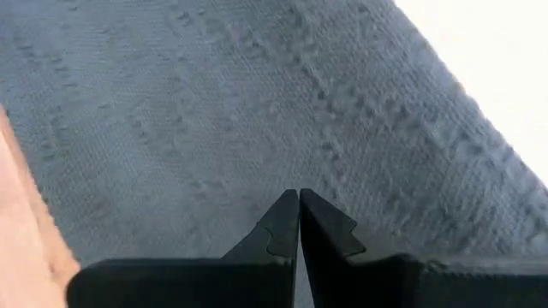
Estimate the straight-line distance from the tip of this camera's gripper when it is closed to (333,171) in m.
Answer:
0.03

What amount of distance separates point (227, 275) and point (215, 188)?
0.353ft

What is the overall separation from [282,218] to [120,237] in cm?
11.4

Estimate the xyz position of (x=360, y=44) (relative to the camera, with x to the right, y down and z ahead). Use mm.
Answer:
(40, -50, 125)

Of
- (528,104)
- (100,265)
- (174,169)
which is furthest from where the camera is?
(174,169)

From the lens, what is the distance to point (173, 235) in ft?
0.46

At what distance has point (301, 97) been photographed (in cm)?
13.1

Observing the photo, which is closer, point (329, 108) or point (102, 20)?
point (329, 108)

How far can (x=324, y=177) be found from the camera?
12.5 cm

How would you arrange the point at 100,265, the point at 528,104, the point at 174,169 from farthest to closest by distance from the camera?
the point at 174,169
the point at 528,104
the point at 100,265

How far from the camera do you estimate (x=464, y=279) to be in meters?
0.03

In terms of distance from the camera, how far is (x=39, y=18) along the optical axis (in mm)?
173

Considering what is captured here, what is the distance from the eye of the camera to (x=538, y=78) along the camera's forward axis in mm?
108

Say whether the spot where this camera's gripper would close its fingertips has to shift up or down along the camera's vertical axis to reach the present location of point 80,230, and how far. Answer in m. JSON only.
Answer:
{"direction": "down", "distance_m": 0.025}

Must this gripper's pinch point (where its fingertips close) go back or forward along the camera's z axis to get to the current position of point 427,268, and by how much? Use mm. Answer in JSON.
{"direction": "back", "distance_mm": 75}

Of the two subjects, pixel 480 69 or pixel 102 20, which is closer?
pixel 480 69

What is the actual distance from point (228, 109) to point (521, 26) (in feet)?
0.42

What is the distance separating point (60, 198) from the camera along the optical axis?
16.0cm

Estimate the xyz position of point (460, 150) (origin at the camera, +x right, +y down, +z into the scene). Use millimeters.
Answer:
(77, -2, 113)

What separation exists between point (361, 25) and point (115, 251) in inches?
6.65

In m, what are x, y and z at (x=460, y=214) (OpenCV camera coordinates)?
(0.075, 0.024, 0.110)

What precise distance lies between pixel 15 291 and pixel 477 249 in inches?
9.73

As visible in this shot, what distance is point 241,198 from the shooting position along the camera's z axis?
0.13 metres

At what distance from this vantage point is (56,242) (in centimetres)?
16.1

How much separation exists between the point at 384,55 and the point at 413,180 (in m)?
0.06

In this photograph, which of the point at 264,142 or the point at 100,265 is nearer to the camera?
the point at 100,265

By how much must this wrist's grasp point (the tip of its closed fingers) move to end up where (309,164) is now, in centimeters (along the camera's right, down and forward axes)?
(0.6, -1.4, 1.8)
